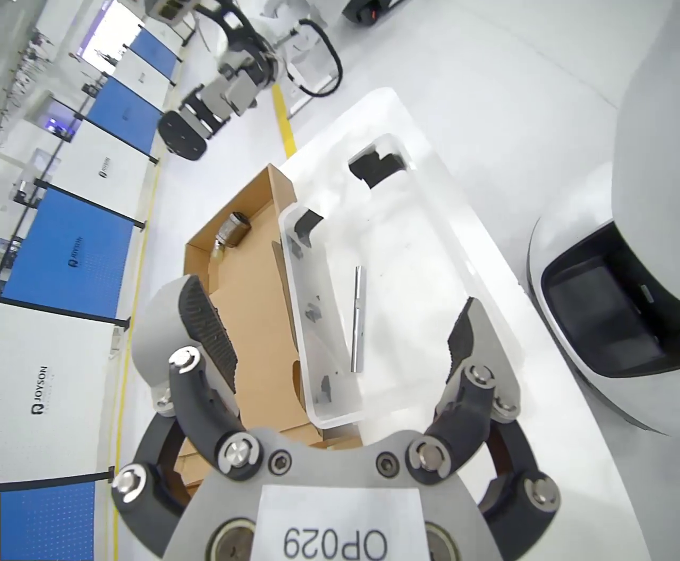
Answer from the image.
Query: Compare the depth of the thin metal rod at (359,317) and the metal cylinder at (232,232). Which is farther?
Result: the metal cylinder
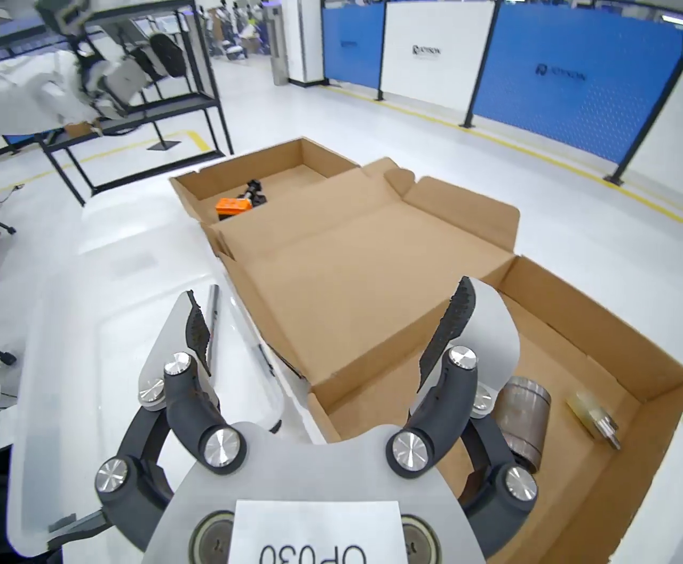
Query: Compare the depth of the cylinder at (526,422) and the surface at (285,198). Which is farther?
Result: the surface at (285,198)
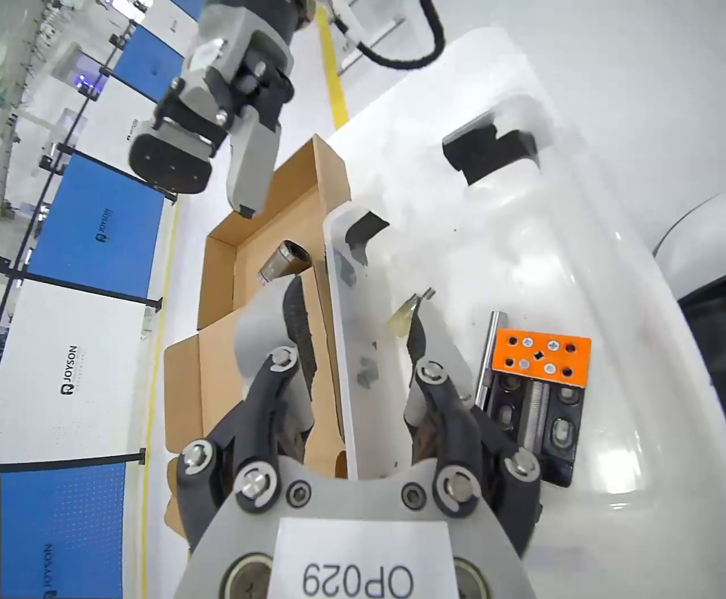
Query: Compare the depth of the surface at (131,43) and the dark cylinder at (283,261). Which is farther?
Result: the surface at (131,43)
